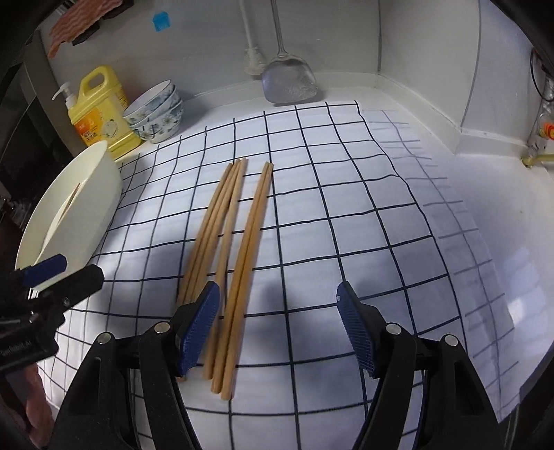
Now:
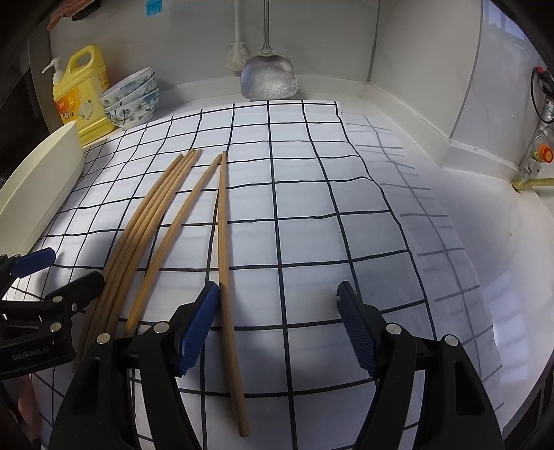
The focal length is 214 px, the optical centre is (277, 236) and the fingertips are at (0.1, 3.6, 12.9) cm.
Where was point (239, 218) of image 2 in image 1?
[298, 220]
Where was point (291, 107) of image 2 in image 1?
[317, 111]
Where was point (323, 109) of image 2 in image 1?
[346, 109]
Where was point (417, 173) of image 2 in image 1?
[435, 164]
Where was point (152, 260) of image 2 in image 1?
[222, 264]
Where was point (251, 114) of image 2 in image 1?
[283, 120]
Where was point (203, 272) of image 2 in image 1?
[277, 268]
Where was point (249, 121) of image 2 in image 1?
[282, 127]
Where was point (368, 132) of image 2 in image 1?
[389, 129]
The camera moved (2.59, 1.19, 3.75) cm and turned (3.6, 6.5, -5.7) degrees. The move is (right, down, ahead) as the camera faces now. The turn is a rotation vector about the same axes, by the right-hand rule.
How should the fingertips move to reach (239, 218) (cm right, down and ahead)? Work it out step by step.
Match in image 1: (298, 220)
Lens distortion: small
With the camera's turn undone = (298, 220) rotated by (-3.6, -6.5, 5.7) degrees = (274, 234)
Shift in x = 274 − 239 = 35 px
Pixels from centre = 274 − 277 = -3 px
Depth = (focal length × move right − pixels from centre × move ahead) ÷ shift = (214 × 2.59 − (-3) × 3.75) ÷ 35 = (554.26 − (-11.25)) ÷ 35 = 565.51 ÷ 35 = 16.2 cm
Right of the camera = (x − centre x) × depth ÷ focal length = (239 − 277) × 16.2 ÷ 214 = -2.9 cm
Down from the camera = (y − centre y) × depth ÷ focal length = (218 − 236) × 16.2 ÷ 214 = -1.4 cm
Offset = (right, down, depth) − fingertips = (-2.9, -1.4, 16.2) − (0.1, 3.6, 12.9) = (-3.0, -5.0, 3.3) cm
Between the fingers? no
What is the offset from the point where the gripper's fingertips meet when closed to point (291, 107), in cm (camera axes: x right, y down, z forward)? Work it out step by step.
Match in image 1: (317, 111)
Lens distortion: noticeable, but triangulation still works here
With the camera's turn undone = (317, 111) rotated by (-3.6, -6.5, 5.7) degrees = (302, 133)
Shift in y = 133 − 107 = 26 px
Pixels from centre = 133 − 236 = -103 px
Depth = (focal length × move down − pixels from centre × move ahead) ÷ shift = (214 × 1.19 − (-103) × 3.75) ÷ 26 = (254.66 − (-386.25)) ÷ 26 = 640.91 ÷ 26 = 24.7 cm
Right of the camera ≈ 1.7 cm
Down from the camera ≈ -17.1 cm
Offset = (right, down, depth) − fingertips = (1.7, -17.1, 24.7) − (0.1, 3.6, 12.9) = (1.6, -20.7, 11.8) cm
Between the fingers? no
